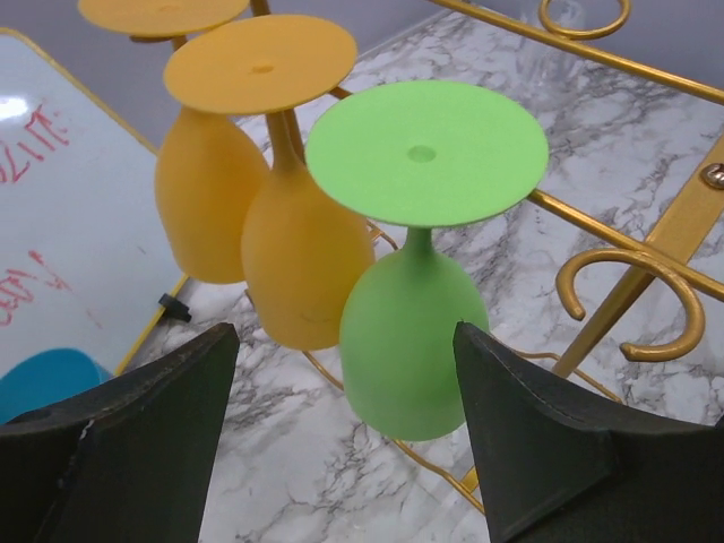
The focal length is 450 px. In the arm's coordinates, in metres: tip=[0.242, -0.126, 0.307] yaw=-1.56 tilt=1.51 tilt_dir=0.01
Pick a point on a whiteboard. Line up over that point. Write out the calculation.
Whiteboard: pixel (88, 266)
Where the gripper would land: (379, 497)
Gap right in the image: about -0.280 m
Gap up in the image: about 0.195 m
Image right, in the arm's axes = (cos(yaw), sin(yaw)) = (cos(-1.56), sin(-1.56)) = (0.011, -1.000)
Image up, in the arm's axes = (-sin(yaw), cos(yaw)) = (1.000, 0.011)
Move = gap right * image right + gap up * image up = -0.280 * (0.011, -1.000) + 0.195 * (1.000, 0.011) = (0.192, 0.282) m
Goal = tip + move = (0.242, -0.126) + (0.192, 0.282) = (0.434, 0.156) m
Length of the move = sqrt(0.192^2 + 0.282^2) = 0.341 m
Lined up before moving (within 0.02 m)? 0.341 >= 0.02, so no
